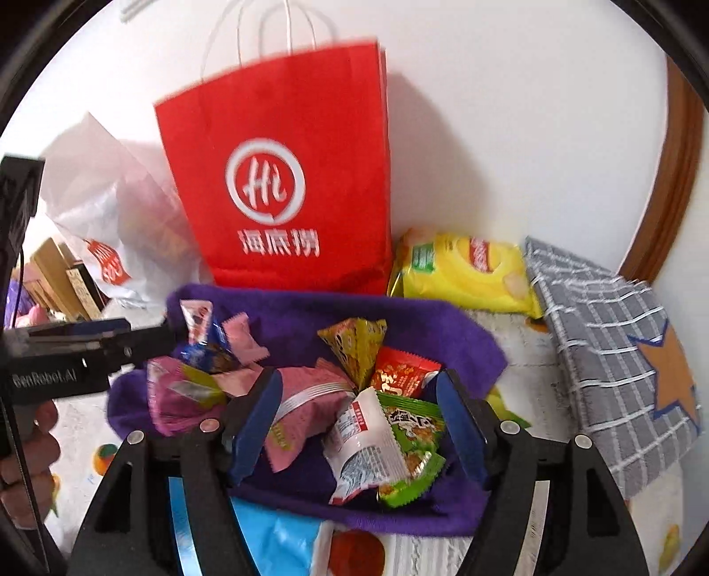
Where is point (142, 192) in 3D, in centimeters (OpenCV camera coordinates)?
(-27.4, -13.8, 24.0)

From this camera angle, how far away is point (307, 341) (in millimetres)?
277

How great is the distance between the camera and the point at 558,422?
0.615 ft

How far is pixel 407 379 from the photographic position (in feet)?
0.684

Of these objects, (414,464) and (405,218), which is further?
(405,218)

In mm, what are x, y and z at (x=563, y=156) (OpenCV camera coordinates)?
(266, -190, 244)

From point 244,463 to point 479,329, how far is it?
233 millimetres

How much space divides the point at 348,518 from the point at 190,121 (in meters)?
0.341

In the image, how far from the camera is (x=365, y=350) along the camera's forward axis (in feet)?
0.693

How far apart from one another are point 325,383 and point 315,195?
156mm

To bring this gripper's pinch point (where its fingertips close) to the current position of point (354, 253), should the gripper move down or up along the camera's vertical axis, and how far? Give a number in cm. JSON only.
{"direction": "up", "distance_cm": 8.3}

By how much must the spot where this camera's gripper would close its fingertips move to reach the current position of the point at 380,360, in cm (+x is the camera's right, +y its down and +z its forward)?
(1.6, 1.2, 9.7)

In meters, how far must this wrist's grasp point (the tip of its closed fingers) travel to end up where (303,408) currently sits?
0.066

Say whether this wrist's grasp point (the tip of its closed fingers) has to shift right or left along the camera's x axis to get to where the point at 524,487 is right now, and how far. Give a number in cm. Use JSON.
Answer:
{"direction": "right", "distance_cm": 3.9}

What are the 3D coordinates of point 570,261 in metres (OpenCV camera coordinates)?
(0.315, -0.061, 0.319)

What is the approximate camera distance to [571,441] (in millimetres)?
57

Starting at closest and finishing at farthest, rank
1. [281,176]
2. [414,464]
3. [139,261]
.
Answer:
[414,464], [281,176], [139,261]

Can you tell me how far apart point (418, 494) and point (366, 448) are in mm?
46

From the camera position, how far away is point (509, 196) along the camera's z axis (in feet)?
0.996

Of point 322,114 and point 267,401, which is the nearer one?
point 267,401

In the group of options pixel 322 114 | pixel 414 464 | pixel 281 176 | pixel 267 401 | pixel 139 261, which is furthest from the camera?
pixel 139 261

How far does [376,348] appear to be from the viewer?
22.3 cm

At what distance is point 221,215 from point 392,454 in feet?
0.881

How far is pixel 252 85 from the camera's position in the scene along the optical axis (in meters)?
0.155

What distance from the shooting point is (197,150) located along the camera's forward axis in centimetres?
19.9

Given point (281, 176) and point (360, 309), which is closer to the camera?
point (281, 176)

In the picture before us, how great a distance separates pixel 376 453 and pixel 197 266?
0.327 meters
